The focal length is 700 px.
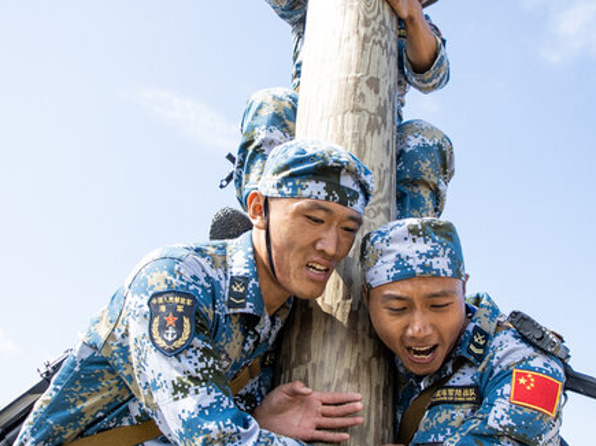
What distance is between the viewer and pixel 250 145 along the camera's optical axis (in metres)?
3.86

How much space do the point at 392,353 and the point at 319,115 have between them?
1.15m

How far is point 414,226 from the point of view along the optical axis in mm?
2675

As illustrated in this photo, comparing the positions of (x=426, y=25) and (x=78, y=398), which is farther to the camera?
(x=426, y=25)

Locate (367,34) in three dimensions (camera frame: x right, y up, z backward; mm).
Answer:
(346, 929, -3435)

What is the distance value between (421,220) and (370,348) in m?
0.54

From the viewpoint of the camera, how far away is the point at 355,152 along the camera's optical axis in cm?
311

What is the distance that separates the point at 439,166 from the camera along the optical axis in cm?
386

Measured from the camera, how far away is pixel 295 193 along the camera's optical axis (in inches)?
101

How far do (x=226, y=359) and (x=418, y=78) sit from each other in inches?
88.8

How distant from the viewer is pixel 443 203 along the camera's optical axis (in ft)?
12.9

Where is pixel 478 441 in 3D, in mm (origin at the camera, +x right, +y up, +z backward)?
(612, -739, -2338)

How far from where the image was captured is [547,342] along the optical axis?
2638 mm

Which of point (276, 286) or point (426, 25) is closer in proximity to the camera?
point (276, 286)

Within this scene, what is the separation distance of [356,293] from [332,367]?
0.35 metres

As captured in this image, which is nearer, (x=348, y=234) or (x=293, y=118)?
(x=348, y=234)

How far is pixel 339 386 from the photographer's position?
2.63 meters

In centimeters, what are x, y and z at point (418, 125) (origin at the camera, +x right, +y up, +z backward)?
(69, 56, -398)

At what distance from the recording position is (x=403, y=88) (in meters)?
4.54

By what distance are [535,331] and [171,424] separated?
1.42m

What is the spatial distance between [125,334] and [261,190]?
0.74 metres
